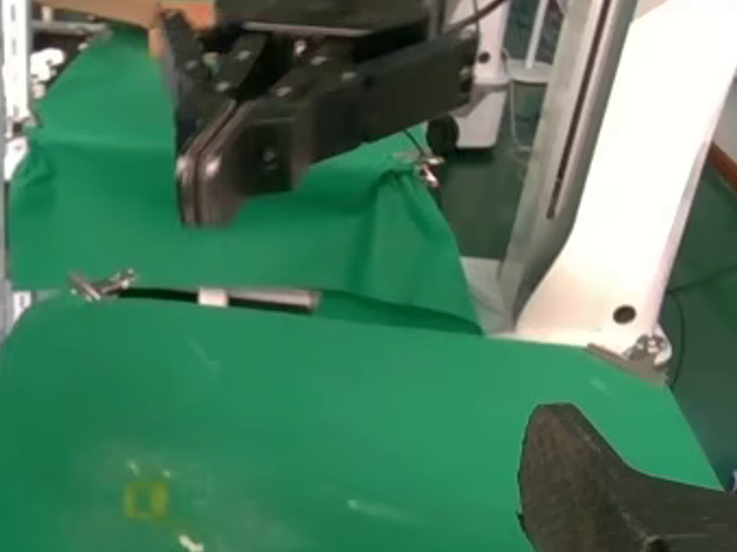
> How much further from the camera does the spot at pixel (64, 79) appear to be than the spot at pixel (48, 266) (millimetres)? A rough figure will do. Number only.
201
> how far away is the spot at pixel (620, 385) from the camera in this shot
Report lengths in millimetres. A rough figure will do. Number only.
909
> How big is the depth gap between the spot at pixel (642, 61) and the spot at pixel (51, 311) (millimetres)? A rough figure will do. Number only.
970
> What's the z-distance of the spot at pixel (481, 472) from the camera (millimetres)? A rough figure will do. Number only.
761
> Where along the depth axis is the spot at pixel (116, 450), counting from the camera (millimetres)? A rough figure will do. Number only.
705
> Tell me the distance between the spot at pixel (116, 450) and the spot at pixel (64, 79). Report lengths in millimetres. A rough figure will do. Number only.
1003
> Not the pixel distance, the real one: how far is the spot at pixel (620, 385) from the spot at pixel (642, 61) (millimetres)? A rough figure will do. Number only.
1066
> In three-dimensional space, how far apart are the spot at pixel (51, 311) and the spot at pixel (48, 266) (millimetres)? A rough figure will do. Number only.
501
